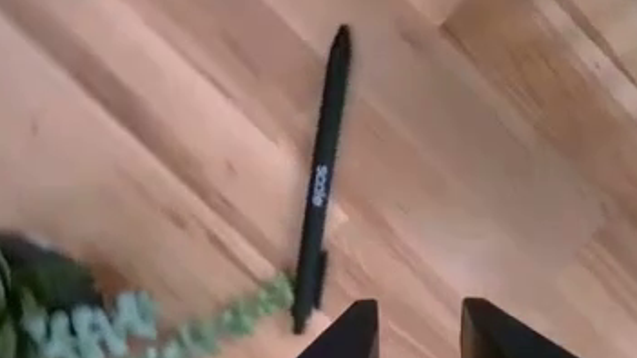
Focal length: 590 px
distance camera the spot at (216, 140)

Approximately 28.2 centimetres.

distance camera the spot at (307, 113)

Approximately 27.4 centimetres.

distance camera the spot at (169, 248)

Approximately 29.2 centimetres.

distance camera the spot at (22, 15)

Approximately 28.6 centimetres.

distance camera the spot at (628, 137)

Approximately 25.8 centimetres.

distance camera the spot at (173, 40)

Approximately 27.8 centimetres.

